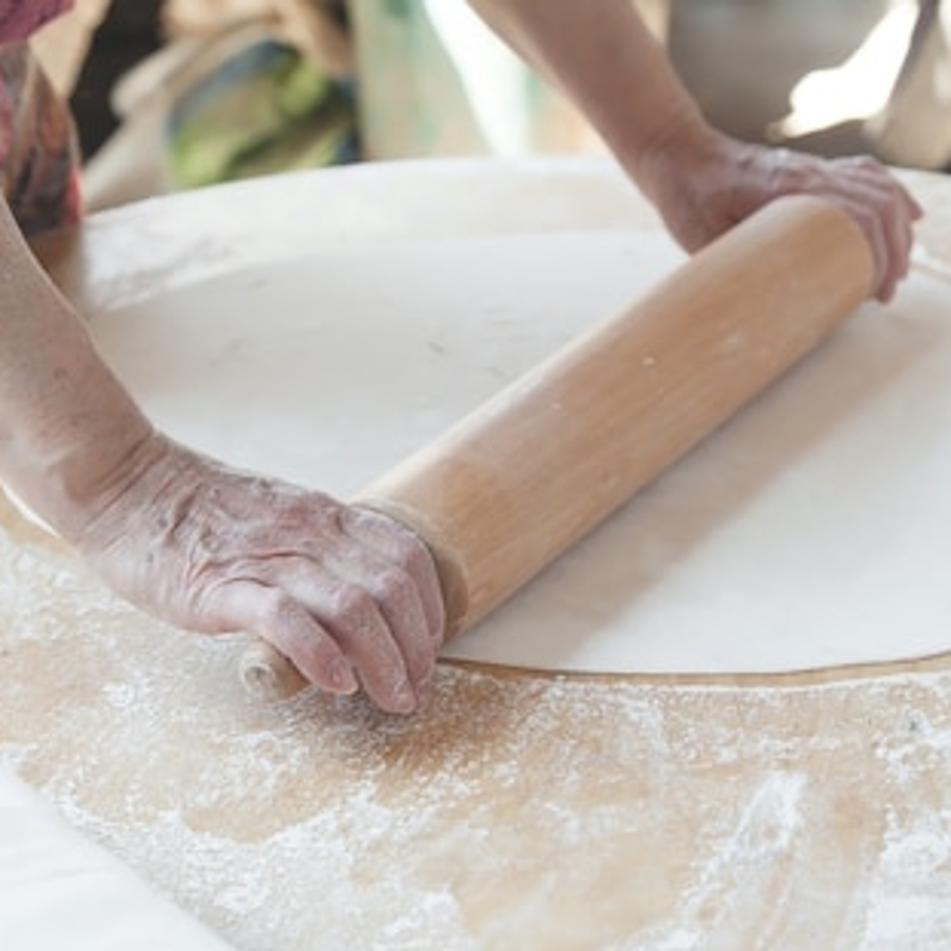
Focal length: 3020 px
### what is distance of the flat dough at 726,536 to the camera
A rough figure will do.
The flat dough at 726,536 sits about 145 centimeters away.

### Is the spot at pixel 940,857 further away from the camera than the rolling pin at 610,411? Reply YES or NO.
NO

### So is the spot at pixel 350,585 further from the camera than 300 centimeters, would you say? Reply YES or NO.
NO

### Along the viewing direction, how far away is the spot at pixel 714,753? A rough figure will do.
129 centimeters from the camera.

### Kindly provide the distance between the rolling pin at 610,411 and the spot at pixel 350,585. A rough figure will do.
My estimate is 20 centimeters.

